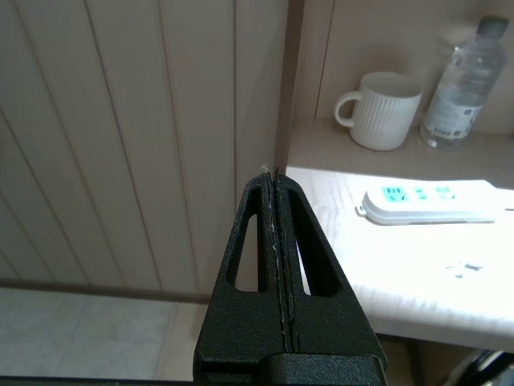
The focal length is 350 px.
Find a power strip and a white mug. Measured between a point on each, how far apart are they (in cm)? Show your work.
Power strip: at (405, 202), depth ~ 42.1 cm
White mug: at (388, 106), depth ~ 49.3 cm
Gap across the image ~ 13.4 cm
Depth gap = 49.3 - 42.1 = 7.2 cm
Distance = sqrt(gap across the image**2 + depth gap**2) = sqrt(13.4**2 + 7.2**2) = 15.2 cm
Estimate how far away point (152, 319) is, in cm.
109.9
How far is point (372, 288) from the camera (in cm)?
37.2
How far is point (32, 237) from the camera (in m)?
1.00
